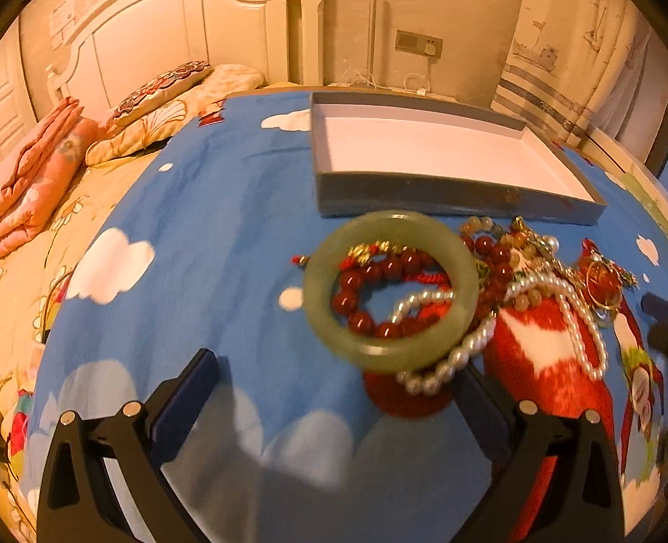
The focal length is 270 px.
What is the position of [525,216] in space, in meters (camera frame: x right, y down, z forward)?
(0.153, -0.044, 0.173)

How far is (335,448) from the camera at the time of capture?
0.300ft

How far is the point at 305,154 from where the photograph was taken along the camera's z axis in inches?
8.40

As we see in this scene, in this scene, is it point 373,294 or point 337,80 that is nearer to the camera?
point 373,294

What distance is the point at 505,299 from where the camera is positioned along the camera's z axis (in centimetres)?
12.3

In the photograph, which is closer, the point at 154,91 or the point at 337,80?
the point at 154,91

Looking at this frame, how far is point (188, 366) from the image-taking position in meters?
0.09

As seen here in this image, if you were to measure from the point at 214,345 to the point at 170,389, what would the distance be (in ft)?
0.14

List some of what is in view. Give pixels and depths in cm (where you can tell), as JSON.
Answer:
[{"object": "wall socket", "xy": [419, 44]}, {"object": "folded pink blanket", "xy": [28, 180]}, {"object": "red bead bracelet", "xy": [375, 294]}, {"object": "grey box", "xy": [454, 193], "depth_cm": 15.5}, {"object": "pearl necklace", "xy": [568, 316]}, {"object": "striped curtain", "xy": [533, 74]}]

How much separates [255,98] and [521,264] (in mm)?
367

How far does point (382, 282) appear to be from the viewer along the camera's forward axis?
0.14 metres

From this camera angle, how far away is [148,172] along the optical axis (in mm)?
198

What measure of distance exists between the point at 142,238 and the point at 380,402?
0.581 feet

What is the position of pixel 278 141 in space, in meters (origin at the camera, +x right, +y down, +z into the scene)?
(-0.051, -0.121, 0.228)

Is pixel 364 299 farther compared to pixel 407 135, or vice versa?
pixel 407 135

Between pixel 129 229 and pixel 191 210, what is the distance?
2.04 inches

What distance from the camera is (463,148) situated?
23.5 centimetres

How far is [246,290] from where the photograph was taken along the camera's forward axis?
0.13m
